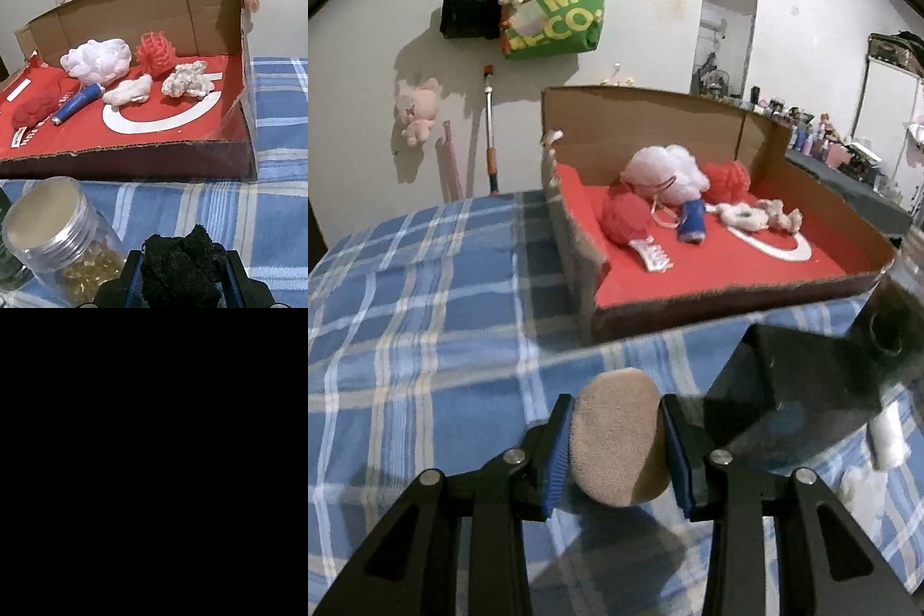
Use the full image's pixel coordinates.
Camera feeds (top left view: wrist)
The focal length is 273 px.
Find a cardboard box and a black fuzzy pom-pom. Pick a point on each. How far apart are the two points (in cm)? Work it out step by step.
Cardboard box: at (139, 168), depth: about 19.0 cm
Black fuzzy pom-pom: at (181, 273), depth: about 9.5 cm
Difference across the image: about 5.4 cm
Depth difference = 19.0 - 9.5 = 9.5 cm
Straight-line distance = sqrt(difference across the image^2 + depth difference^2) = sqrt(5.4^2 + 9.5^2) = 10.9 cm
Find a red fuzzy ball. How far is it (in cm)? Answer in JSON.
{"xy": [34, 109], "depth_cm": 32.0}
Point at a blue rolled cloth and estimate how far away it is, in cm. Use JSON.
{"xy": [78, 102], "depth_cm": 31.3}
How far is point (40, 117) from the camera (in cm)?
32.9
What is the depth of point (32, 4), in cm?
103.8
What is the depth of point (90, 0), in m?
0.324
